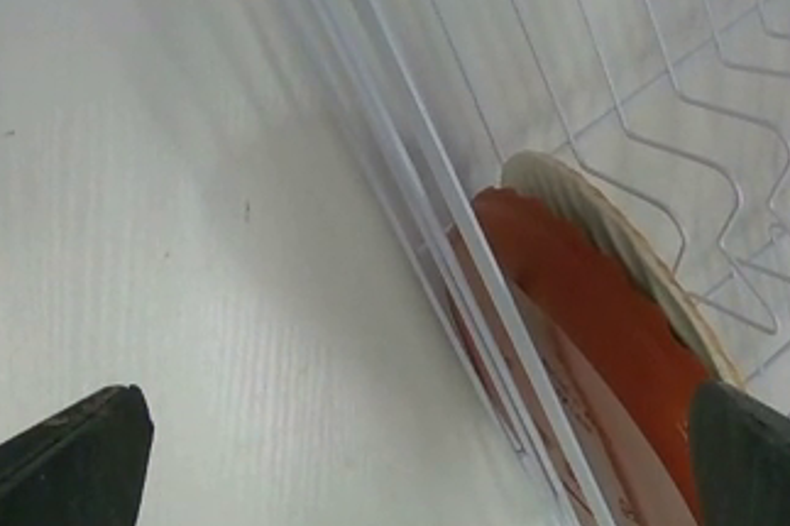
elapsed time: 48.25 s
Do you know how far the fingertips are from the point at x=593, y=196? 15cm
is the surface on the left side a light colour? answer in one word yes
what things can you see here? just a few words plates, a wire dish rack, gripper fingers
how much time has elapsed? 48.25 s have elapsed.
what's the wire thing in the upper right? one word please rack
